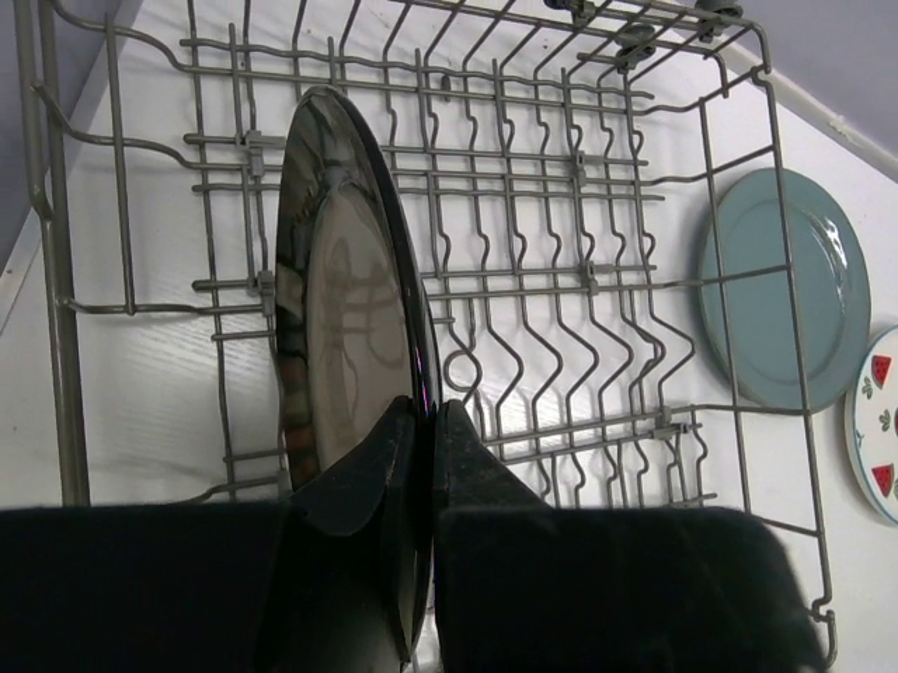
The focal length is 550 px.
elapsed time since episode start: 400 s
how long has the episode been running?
It's been running for 400 s.
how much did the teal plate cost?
I can't tell the plate's price from a photo.
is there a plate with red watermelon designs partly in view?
Yes, a white plate with red watermelon designs is partly visible at the right edge.
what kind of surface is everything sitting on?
It's all on a flat white surface.
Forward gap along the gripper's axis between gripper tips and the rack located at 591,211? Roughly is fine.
262 mm
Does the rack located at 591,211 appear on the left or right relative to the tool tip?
right
